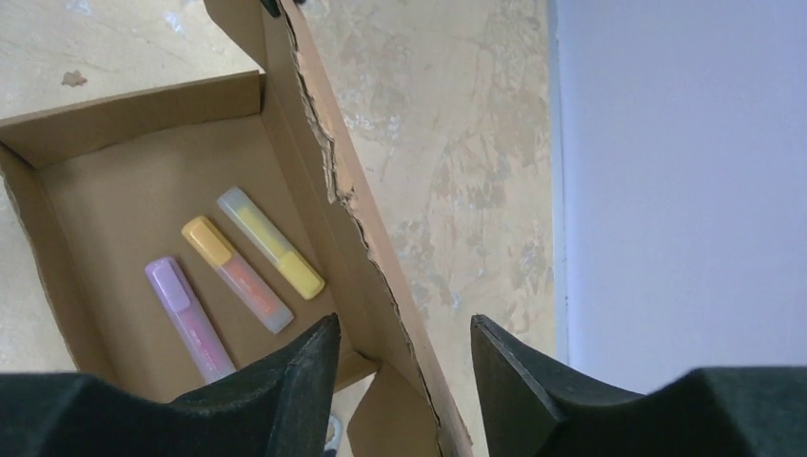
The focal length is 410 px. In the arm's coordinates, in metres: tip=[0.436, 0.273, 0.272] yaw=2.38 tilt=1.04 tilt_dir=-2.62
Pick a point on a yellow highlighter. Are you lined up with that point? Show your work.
Yellow highlighter: at (236, 205)
Going straight down, the gripper lands at: (286, 304)
Gap right in the picture ≈ -0.047 m
Gap up in the picture ≈ 0.087 m
Picture right, in the arm's axes = (cos(yaw), sin(yaw)) = (cos(2.38), sin(2.38)) = (-0.724, 0.690)
Picture up, in the arm's axes = (-sin(yaw), cos(yaw)) = (-0.690, -0.724)
Move = gap right × picture right + gap up × picture up = -0.047 × (-0.724, 0.690) + 0.087 × (-0.690, -0.724) = (-0.026, -0.095) m
Target = tip + move = (0.436, 0.273) + (-0.026, -0.095) = (0.410, 0.178) m
Distance to move = √((-0.026)² + (-0.095)²) = 0.098 m
Lined up (within 0.02 m)? 0.098 ≥ 0.02, so no
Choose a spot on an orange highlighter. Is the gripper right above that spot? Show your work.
Orange highlighter: at (203, 235)
Going straight down, the gripper lands at: (286, 304)
Gap right in the picture ≈ -0.072 m
Gap up in the picture ≈ 0.057 m
Picture right, in the arm's axes = (cos(yaw), sin(yaw)) = (cos(2.38), sin(2.38)) = (-0.724, 0.690)
Picture up, in the arm's axes = (-sin(yaw), cos(yaw)) = (-0.690, -0.724)
Move = gap right × picture right + gap up × picture up = -0.072 × (-0.724, 0.690) + 0.057 × (-0.690, -0.724) = (0.013, -0.091) m
Target = tip + move = (0.436, 0.273) + (0.013, -0.091) = (0.449, 0.182) m
Distance to move = √(0.013² + (-0.091)²) = 0.092 m
Lined up (within 0.02 m)? 0.092 ≥ 0.02, so no
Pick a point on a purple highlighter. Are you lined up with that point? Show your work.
Purple highlighter: at (164, 271)
Going straight down, the gripper lands at: (286, 304)
Gap right in the picture ≈ -0.098 m
Gap up in the picture ≈ 0.026 m
Picture right, in the arm's axes = (cos(yaw), sin(yaw)) = (cos(2.38), sin(2.38)) = (-0.724, 0.690)
Picture up, in the arm's axes = (-sin(yaw), cos(yaw)) = (-0.690, -0.724)
Move = gap right × picture right + gap up × picture up = -0.098 × (-0.724, 0.690) + 0.026 × (-0.690, -0.724) = (0.053, -0.086) m
Target = tip + move = (0.436, 0.273) + (0.053, -0.086) = (0.489, 0.187) m
Distance to move = √(0.053² + (-0.086)²) = 0.101 m
Lined up (within 0.02 m)? 0.101 ≥ 0.02, so no
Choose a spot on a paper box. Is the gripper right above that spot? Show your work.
Paper box: at (122, 164)
Going straight down, the gripper lands at: (286, 304)
Gap right in the picture ≈ -0.137 m
Gap up in the picture ≈ 0.115 m
Picture right, in the arm's axes = (cos(yaw), sin(yaw)) = (cos(2.38), sin(2.38)) = (-0.724, 0.690)
Picture up, in the arm's axes = (-sin(yaw), cos(yaw)) = (-0.690, -0.724)
Move = gap right × picture right + gap up × picture up = -0.137 × (-0.724, 0.690) + 0.115 × (-0.690, -0.724) = (0.020, -0.178) m
Target = tip + move = (0.436, 0.273) + (0.020, -0.178) = (0.456, 0.095) m
Distance to move = √(0.020² + (-0.178)²) = 0.179 m
Lined up (within 0.02 m)? 0.179 ≥ 0.02, so no
